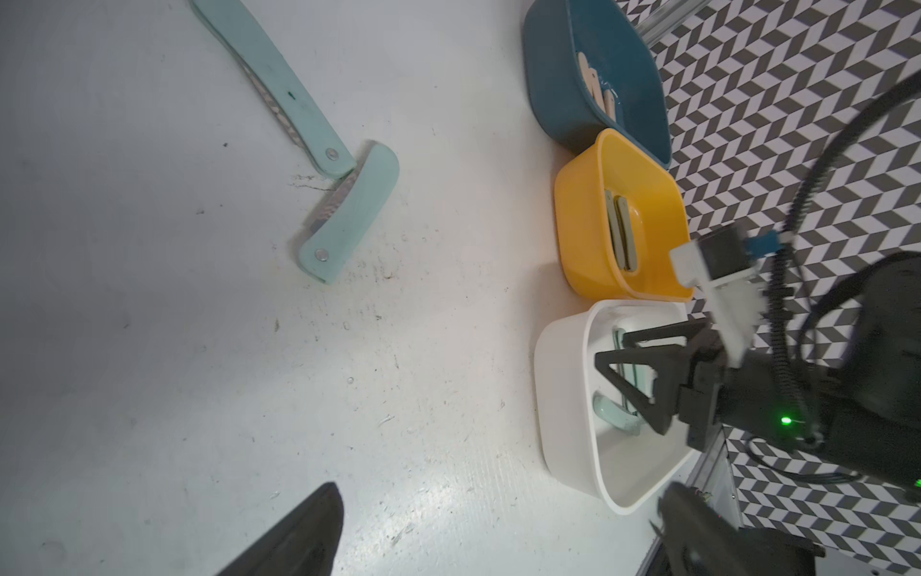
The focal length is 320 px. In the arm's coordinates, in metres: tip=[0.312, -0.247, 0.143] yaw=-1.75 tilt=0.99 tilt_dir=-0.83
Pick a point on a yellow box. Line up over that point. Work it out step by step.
Yellow box: pixel (612, 166)
Spot straight below the gripper: (340, 448)
Gap right in the picture ≈ 0.278 m
Gap up in the picture ≈ 0.291 m
Picture right, in the arm's axes = (cos(yaw), sin(yaw)) = (cos(-1.75), sin(-1.75)) = (-0.178, -0.984)
Picture up, in the arm's axes = (-sin(yaw), cos(yaw)) = (0.984, -0.178)
Move = gap right × picture right + gap up × picture up = 0.278 × (-0.178, -0.984) + 0.291 × (0.984, -0.178) = (0.237, -0.325) m
New position = tip + move = (0.312, -0.247) + (0.237, -0.325) = (0.549, -0.572) m
Length of the move = √(0.237² + (-0.325)²) = 0.402 m
Lined up before moving (within 0.02 m)? 0.402 ≥ 0.02, so no
